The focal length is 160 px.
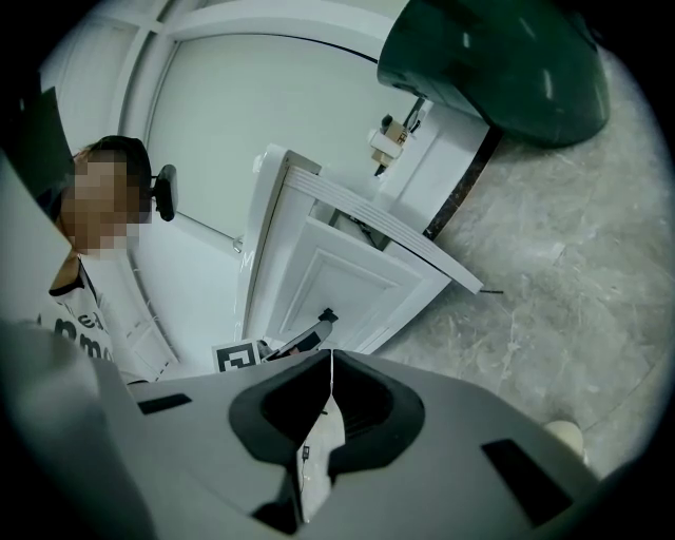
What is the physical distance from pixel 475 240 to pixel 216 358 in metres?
0.88

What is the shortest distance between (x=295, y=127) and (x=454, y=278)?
1.11 metres

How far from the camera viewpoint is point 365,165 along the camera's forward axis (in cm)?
84.2

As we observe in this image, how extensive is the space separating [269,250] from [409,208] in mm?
704

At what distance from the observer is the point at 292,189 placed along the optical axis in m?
0.36

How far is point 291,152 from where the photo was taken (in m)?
0.30

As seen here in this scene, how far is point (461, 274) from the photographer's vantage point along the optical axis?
44.7cm

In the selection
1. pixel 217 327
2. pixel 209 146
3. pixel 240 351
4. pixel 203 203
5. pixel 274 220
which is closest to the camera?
pixel 240 351

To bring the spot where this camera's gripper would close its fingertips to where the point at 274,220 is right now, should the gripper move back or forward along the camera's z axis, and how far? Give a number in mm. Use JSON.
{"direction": "forward", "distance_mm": 292}

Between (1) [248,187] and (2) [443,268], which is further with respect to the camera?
(1) [248,187]

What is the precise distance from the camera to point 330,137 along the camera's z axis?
77.2cm

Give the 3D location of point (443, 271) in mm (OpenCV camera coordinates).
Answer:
(335, 1, 448)

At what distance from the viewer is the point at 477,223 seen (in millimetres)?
563

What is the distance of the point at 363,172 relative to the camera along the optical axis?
0.86 m

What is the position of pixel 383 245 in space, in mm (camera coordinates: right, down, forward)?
(129, -72, 429)

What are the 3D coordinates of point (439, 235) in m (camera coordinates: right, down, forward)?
(0.569, -0.197, 0.788)

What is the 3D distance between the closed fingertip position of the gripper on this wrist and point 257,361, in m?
0.14

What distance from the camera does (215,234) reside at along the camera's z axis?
42.42 inches

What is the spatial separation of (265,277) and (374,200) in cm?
65.6

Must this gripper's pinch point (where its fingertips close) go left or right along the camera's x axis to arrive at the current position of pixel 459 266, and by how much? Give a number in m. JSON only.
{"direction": "right", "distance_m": 0.396}

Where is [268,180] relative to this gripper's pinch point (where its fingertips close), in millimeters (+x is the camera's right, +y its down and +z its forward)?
(-143, -252, 203)

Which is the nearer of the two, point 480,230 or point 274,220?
point 274,220

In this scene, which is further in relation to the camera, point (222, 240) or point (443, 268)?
point (222, 240)

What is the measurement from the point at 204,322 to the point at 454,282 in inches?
89.47

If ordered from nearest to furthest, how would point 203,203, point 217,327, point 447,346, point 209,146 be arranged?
point 447,346 < point 209,146 < point 203,203 < point 217,327

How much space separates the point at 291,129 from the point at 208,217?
91.6cm

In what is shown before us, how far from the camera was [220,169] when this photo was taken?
2.821ft
